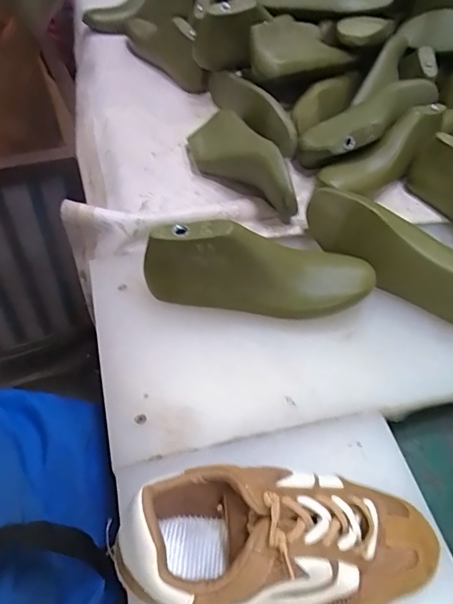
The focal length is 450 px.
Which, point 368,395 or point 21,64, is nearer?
point 368,395

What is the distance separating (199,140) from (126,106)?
0.180 meters

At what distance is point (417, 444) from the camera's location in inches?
17.46

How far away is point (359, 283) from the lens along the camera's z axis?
480 mm

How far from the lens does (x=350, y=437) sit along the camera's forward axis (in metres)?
0.400

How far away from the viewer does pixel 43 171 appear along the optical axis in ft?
2.195

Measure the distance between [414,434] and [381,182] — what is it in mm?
367

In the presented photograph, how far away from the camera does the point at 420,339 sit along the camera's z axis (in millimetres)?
466

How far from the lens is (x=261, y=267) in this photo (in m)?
0.446

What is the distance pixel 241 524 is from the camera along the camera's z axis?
0.314m

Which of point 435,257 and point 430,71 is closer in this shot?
point 435,257

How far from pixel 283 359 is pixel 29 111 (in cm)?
88.0

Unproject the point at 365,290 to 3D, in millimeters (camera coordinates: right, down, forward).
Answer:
(150, -12, 483)

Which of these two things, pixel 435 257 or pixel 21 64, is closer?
pixel 435 257

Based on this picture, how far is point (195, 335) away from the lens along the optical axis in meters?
0.449

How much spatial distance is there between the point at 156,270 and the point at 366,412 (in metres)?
0.247

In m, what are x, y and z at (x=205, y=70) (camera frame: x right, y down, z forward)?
(-0.033, -0.365, 0.704)

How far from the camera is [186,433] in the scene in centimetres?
39.1

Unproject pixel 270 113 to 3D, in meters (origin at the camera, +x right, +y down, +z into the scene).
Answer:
(0.060, -0.255, 0.605)

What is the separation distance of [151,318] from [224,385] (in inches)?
4.29

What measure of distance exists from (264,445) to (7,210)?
569 millimetres

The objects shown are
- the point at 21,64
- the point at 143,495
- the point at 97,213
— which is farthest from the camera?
the point at 21,64

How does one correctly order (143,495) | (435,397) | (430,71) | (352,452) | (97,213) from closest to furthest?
(143,495)
(352,452)
(435,397)
(97,213)
(430,71)
